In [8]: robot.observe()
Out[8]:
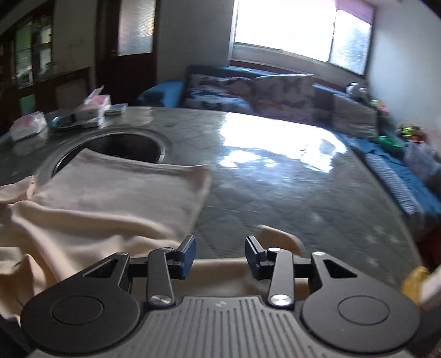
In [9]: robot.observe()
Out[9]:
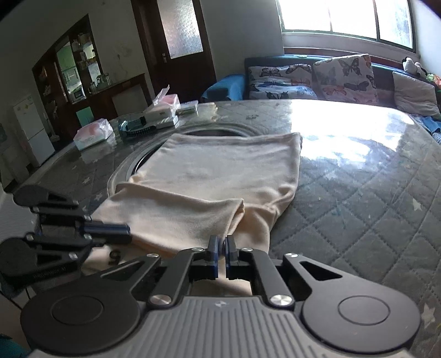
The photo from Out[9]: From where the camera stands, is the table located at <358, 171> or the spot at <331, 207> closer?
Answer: The spot at <331, 207>.
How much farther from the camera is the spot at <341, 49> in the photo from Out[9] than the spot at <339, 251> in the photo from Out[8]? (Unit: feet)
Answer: 5.1 ft.
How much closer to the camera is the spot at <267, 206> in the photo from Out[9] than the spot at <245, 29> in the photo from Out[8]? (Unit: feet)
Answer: 6.3 ft.
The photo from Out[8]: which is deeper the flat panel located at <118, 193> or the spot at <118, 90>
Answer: The spot at <118, 90>.
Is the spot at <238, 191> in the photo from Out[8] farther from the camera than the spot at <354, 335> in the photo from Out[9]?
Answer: Yes.
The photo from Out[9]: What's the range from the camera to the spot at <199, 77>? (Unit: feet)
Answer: 7.4 ft.
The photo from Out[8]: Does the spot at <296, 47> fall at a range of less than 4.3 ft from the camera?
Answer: No.
